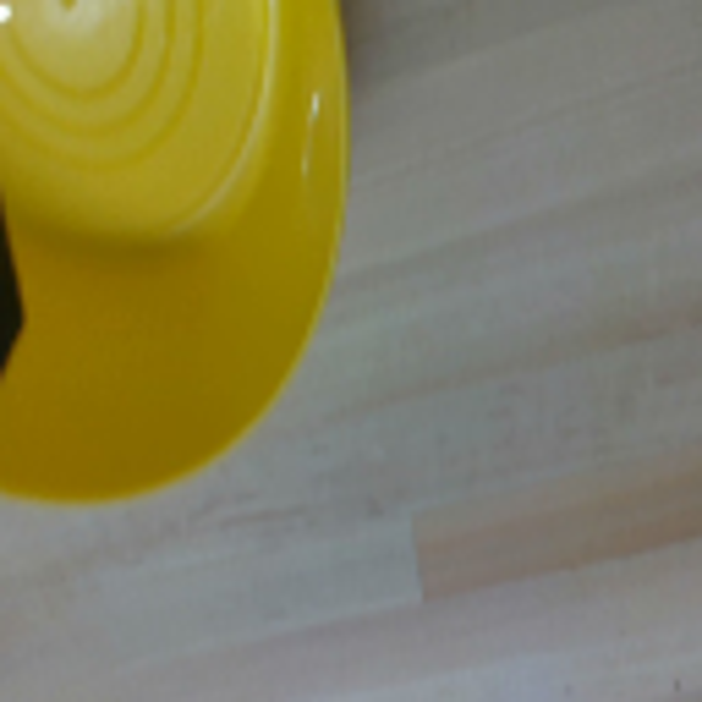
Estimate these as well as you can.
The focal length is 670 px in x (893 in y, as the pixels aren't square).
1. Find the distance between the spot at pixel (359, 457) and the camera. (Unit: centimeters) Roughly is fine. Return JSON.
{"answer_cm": 22}
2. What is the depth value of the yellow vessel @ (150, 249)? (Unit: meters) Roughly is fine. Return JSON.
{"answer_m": 0.17}
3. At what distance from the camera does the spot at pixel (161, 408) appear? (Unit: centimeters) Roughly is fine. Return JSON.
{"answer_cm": 15}
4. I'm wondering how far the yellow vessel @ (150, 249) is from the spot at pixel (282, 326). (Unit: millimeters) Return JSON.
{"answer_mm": 46}
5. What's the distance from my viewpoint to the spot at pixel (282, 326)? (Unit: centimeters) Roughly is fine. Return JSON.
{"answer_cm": 15}
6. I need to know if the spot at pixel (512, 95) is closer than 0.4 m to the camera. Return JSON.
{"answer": true}
